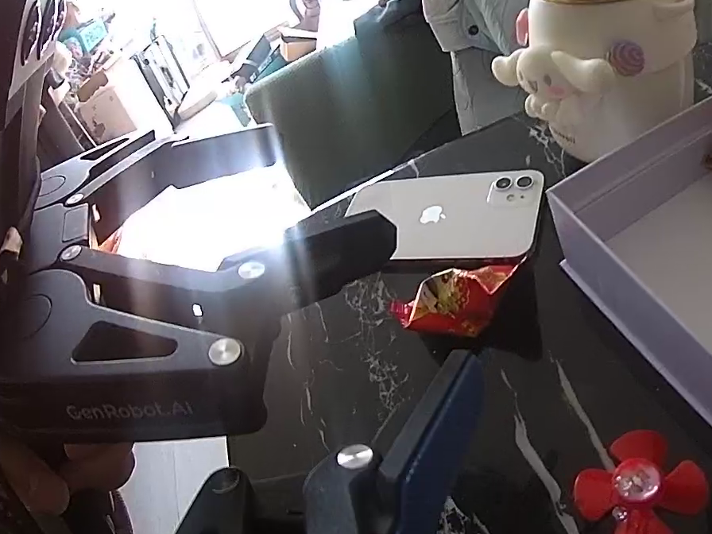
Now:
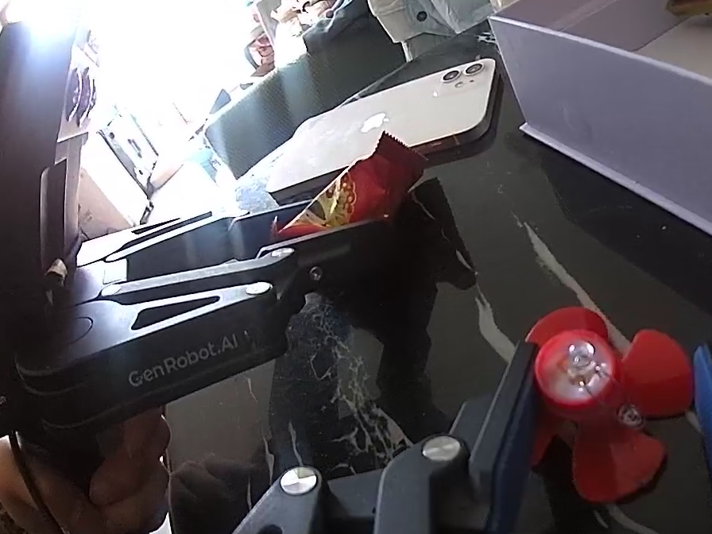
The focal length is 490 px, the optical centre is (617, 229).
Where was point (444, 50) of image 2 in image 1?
[498, 136]
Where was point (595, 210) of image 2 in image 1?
[610, 361]
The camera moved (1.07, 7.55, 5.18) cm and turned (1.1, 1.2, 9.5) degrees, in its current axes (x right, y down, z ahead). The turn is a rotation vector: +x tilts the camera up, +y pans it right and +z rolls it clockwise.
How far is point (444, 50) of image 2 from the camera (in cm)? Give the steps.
Match in image 1: (498, 136)
Lens distortion: too large to triangulate
Depth by eye ≈ 30.6 cm
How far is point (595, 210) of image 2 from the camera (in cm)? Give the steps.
Match in image 1: (610, 361)
Lens distortion: small
With the camera's turn undone = (610, 361) rotated by (-1.1, -1.2, -9.5) degrees = (623, 371)
Parallax in y = 371 − 210 = 161 px
Pixels from centre = 371 − 229 = 142 px
Depth = (focal length × move down − pixels from centre × move ahead) ÷ parallax = (490 × 7.55 − 142 × 5.18) ÷ 161 = (3699.5 − 735.56) ÷ 161 = 2963.94 ÷ 161 = 18.4 cm
